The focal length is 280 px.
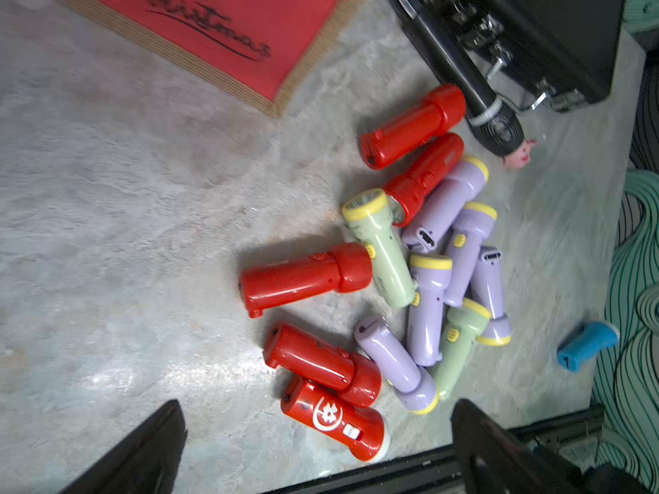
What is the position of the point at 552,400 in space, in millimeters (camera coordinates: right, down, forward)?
(420, 273, 539)

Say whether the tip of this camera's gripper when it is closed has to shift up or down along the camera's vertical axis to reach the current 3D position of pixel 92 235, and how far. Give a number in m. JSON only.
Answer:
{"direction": "up", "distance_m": 0.060}

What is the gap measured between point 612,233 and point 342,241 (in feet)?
2.124

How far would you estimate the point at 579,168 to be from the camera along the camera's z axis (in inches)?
20.45

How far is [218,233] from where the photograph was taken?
0.245m

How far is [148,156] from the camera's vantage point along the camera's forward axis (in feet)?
0.706

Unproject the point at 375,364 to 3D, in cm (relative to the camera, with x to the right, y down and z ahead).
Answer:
(5.0, 12.2, 30.5)

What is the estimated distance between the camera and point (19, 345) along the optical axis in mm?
185

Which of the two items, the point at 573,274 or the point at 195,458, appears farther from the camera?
the point at 573,274

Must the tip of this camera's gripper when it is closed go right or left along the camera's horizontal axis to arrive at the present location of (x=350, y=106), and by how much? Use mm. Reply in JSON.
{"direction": "right", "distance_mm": 25}

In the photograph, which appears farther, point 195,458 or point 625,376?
point 625,376

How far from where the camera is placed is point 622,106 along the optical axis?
57.7 cm

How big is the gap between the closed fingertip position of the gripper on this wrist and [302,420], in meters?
0.203

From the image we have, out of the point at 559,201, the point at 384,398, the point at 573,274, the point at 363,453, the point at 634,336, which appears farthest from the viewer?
the point at 634,336

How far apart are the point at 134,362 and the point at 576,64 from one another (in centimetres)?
58.2

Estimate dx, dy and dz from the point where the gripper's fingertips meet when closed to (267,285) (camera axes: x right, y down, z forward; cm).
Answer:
(-5.0, -2.0, 14.4)

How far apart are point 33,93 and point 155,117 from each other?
0.237 feet

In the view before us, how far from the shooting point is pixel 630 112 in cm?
59.5

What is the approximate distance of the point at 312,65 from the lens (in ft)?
0.886

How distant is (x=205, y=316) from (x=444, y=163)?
0.964 feet

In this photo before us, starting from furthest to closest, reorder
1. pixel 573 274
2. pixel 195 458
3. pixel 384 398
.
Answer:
pixel 573 274 > pixel 384 398 > pixel 195 458

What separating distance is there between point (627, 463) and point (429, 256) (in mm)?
731

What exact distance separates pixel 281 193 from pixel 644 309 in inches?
32.19

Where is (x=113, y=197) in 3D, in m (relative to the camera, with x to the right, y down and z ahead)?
(-0.168, -0.036, 0.206)

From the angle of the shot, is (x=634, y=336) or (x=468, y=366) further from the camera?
(x=634, y=336)

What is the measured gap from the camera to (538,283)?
1.600 feet

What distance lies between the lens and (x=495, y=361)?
17.60 inches
